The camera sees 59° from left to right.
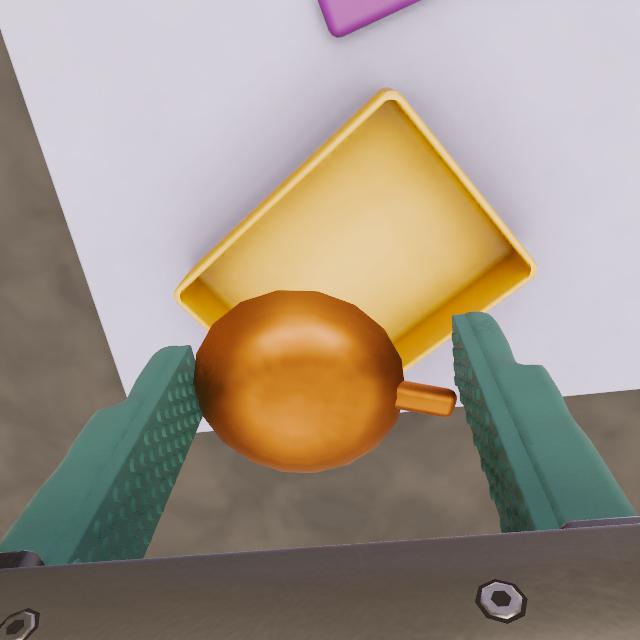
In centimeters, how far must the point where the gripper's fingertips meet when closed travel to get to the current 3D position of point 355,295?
13.2

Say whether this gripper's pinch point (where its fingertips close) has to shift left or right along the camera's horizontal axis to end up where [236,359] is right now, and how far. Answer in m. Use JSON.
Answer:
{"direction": "left", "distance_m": 0.021}

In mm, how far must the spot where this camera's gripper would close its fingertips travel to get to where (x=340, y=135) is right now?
108

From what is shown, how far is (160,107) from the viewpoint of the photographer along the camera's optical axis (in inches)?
9.89

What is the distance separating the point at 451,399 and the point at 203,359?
0.06m

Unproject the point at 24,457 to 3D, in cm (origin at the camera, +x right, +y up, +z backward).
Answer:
(-18.3, -8.5, -34.8)

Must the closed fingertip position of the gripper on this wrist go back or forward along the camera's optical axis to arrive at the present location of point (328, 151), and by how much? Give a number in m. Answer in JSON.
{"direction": "forward", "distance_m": 0.070}

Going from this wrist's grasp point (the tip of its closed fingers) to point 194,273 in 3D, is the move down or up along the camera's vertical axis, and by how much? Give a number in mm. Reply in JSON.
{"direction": "up", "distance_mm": 32}

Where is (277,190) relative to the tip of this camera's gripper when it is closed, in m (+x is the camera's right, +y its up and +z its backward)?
(-0.019, 0.066, -0.087)

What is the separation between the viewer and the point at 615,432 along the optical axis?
0.32 m

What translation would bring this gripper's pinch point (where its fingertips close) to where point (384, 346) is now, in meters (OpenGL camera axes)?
(0.015, 0.005, 0.013)

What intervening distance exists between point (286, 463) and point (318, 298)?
4.6cm

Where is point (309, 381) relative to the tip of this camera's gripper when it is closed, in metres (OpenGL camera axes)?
(-0.003, -0.004, 0.016)

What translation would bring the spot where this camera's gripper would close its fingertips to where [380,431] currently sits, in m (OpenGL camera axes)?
(0.015, -0.018, 0.006)

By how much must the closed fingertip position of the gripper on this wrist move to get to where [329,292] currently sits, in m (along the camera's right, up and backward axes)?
(0.004, 0.025, -0.129)

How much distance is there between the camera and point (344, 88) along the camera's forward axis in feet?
0.80

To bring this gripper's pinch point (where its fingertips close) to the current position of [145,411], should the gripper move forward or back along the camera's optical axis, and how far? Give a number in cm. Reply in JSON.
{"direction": "back", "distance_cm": 2.9}

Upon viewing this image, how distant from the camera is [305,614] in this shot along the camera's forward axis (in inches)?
2.22

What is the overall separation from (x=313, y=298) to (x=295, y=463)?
0.04 meters

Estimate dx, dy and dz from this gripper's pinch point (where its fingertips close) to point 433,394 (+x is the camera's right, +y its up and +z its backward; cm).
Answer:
(2.8, -0.8, 0.8)
